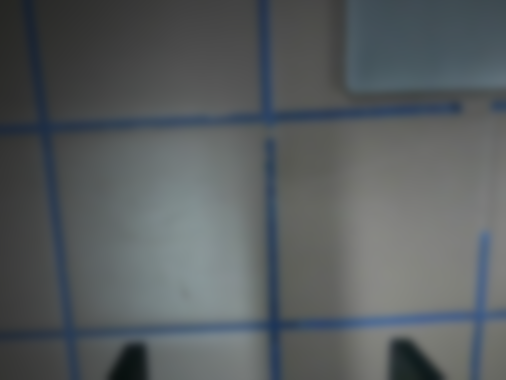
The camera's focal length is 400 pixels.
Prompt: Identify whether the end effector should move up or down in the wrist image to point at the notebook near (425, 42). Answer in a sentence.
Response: Pointing the TCP at the notebook near (425, 42) means moving it in the image up.

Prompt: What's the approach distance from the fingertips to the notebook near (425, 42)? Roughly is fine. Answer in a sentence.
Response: The axial distance from the jaws to the notebook near (425, 42) is 27 cm.

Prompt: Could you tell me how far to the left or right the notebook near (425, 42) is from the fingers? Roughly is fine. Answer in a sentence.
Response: The lateral move that lines the hand up with the notebook near (425, 42) is 18 cm right.

